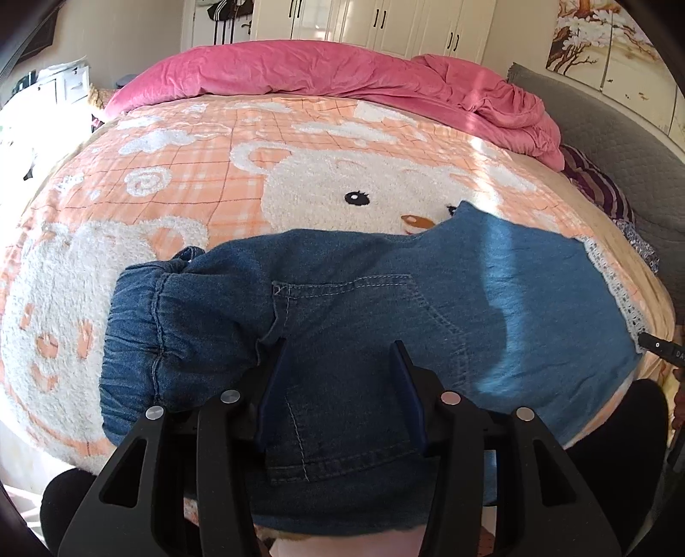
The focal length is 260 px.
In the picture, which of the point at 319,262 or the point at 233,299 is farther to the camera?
the point at 319,262

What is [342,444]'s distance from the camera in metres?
0.09

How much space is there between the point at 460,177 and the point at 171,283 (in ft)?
1.27

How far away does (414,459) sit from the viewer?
0.09 meters

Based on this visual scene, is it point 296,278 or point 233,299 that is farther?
point 296,278

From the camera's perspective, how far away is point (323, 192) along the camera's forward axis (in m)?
0.24

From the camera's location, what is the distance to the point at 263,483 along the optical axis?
76 mm

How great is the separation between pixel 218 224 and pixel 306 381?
14.4cm

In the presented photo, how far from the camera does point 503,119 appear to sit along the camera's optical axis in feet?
2.07

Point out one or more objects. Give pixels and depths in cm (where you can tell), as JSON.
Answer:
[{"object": "crumpled pink duvet", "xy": [342, 77], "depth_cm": 62.4}, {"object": "white lace hem", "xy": [619, 296]}]

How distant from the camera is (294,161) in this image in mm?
280

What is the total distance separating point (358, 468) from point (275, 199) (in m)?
0.21

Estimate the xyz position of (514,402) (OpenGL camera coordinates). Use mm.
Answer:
(101, -70, -116)

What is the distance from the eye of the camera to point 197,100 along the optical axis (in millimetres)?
518

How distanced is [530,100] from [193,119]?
1.16 meters

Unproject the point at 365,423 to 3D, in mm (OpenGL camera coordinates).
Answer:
(11, -61, -101)

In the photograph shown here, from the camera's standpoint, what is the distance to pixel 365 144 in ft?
1.18

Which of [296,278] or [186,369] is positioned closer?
[186,369]
